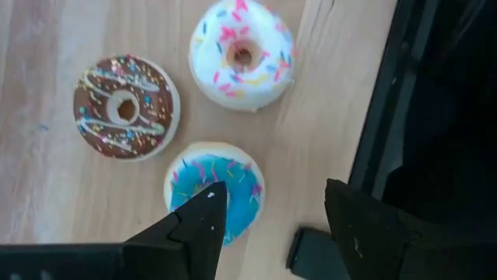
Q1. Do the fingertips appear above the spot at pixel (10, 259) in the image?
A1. Yes.

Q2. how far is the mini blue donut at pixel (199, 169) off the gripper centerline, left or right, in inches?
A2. 1.3in left.

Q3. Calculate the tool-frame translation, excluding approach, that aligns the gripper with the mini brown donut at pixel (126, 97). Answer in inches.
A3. 2.7in left and 1.4in up.

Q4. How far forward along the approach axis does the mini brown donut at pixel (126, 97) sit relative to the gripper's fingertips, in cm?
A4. 2.0cm.

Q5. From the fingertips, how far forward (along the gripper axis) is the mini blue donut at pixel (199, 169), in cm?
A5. 1.0cm.

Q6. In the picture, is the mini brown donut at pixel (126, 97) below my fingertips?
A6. No.

